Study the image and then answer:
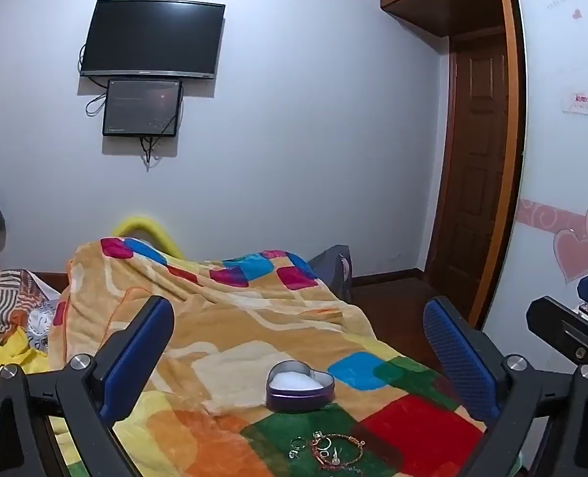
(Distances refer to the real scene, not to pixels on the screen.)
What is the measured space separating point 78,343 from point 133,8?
1.52 metres

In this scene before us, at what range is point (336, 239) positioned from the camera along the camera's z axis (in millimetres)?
1968

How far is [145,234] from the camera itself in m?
1.46

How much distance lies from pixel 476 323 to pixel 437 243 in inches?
43.46

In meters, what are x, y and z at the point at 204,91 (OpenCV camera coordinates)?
(-0.474, -0.761, 1.381)

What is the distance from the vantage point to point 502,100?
147.7 cm

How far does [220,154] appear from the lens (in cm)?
152.1

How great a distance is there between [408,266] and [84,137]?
2.46 metres

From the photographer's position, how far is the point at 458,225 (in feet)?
6.43

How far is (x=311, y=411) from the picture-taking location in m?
0.38

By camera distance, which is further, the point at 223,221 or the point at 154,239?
the point at 223,221

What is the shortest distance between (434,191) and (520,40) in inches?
57.11

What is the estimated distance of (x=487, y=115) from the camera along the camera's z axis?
1.62 m

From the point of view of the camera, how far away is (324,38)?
59.74 inches

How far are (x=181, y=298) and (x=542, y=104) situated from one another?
4.857 ft

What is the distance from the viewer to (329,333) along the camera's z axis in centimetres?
59.2

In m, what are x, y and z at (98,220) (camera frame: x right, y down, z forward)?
(-1.053, -0.074, 1.358)

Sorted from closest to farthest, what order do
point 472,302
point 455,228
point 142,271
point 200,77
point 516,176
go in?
point 142,271
point 516,176
point 200,77
point 472,302
point 455,228

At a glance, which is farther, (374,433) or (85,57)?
(85,57)

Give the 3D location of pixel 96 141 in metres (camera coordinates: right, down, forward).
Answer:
(-1.026, -0.479, 1.236)

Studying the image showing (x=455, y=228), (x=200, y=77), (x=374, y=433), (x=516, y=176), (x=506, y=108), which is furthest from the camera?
(x=455, y=228)

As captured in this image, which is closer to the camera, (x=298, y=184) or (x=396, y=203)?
(x=298, y=184)

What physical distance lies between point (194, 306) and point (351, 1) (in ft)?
6.58
